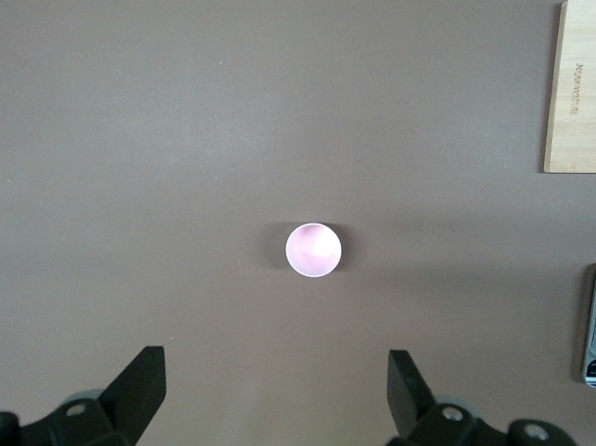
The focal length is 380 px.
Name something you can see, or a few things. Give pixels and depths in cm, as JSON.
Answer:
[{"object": "cutting board", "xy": [581, 88], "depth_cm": 54.4}]

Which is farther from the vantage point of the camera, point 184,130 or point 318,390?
point 318,390

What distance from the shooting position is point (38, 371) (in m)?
0.668

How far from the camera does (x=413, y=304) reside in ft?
2.015

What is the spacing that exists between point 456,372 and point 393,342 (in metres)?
0.120

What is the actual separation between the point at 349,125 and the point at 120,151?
0.364 m

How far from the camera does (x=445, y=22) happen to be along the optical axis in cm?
55.1

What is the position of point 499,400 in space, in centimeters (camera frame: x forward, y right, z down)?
(62.9, 34.1, 30.1)

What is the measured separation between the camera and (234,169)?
23.61 inches

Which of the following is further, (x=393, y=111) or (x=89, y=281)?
(x=89, y=281)

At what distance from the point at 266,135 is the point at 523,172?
39.9cm

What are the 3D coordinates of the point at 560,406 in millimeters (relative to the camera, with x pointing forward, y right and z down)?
(624, 441, 309)

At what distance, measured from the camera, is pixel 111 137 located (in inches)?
23.72

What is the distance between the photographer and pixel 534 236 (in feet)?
1.927

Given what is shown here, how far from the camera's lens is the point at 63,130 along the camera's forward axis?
0.605 m

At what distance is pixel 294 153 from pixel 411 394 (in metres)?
0.503

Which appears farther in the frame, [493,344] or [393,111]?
[493,344]

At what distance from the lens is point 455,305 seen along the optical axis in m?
0.610
